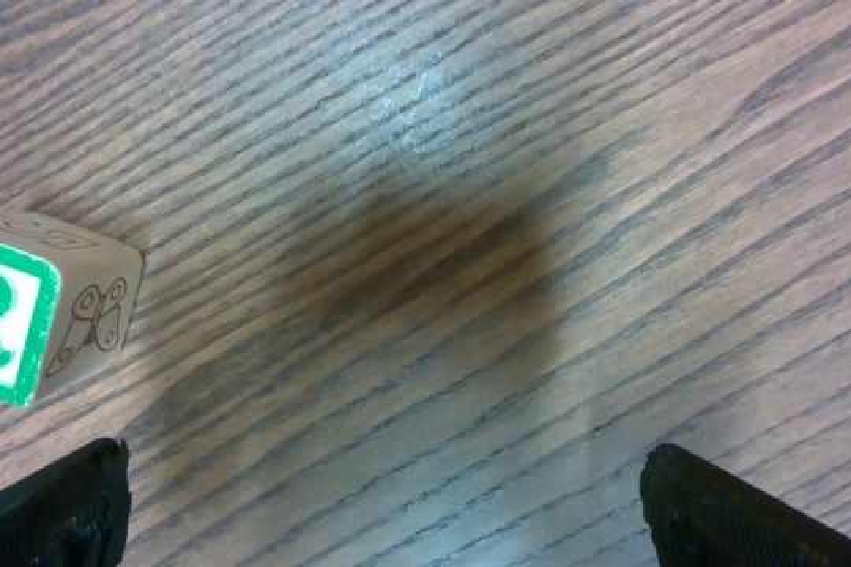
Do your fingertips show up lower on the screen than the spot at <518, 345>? Yes.
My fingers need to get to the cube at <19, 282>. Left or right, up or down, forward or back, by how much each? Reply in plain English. Getting the fingertips onto the cube at <19, 282> requires moving 0.069 m left, 0.033 m up and 0.012 m forward.
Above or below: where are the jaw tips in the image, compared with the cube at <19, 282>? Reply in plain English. The jaw tips appear below the cube at <19, 282> in the image.
